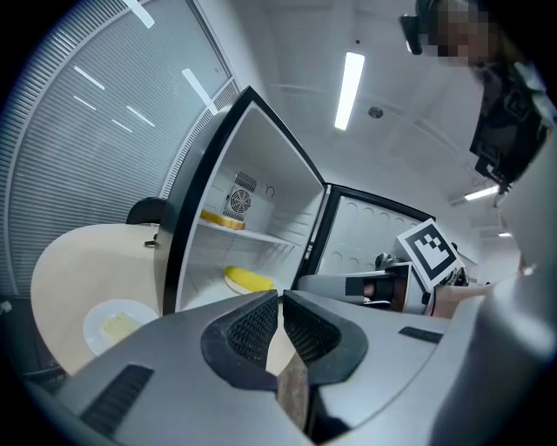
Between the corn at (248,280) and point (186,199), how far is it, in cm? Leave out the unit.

27.6

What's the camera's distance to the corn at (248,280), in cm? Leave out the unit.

35.2

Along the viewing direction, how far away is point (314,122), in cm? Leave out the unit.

250.4

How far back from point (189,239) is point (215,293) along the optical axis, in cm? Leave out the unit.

10.6

